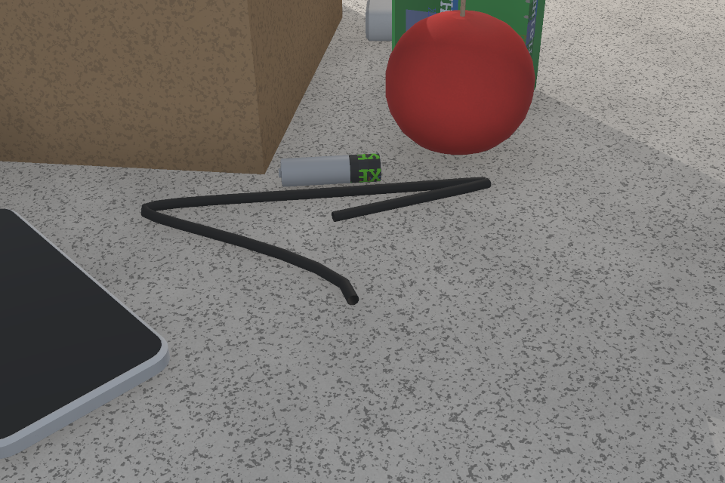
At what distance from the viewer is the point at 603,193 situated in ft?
1.271

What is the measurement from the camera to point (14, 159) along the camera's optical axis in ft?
1.399

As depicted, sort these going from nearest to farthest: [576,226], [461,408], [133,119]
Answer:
[461,408], [576,226], [133,119]

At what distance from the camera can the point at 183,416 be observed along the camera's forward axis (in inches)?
10.56

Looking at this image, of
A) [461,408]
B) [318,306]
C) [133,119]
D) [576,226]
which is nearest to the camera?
[461,408]

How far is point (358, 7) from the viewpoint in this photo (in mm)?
645

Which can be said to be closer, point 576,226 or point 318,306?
point 318,306

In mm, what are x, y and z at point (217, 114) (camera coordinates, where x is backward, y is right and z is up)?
(-394, -73, 64)

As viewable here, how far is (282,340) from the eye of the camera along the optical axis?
0.300m

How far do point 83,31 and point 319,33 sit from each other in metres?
0.193

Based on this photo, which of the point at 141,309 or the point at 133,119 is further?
the point at 133,119

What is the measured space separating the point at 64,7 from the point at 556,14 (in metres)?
0.390

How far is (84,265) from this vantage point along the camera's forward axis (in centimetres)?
34.4

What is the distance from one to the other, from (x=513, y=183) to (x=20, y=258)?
234mm

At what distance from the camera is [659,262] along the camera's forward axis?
0.338 m

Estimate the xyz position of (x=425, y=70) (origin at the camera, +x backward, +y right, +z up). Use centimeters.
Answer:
(-38.1, 3.1, 8.3)

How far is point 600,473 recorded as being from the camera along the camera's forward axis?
0.245 meters

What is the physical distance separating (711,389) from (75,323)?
9.17 inches

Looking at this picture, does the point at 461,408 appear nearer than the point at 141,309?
Yes

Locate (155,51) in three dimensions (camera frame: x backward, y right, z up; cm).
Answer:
(-38.0, -10.0, 9.2)

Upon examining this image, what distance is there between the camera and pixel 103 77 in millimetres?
392
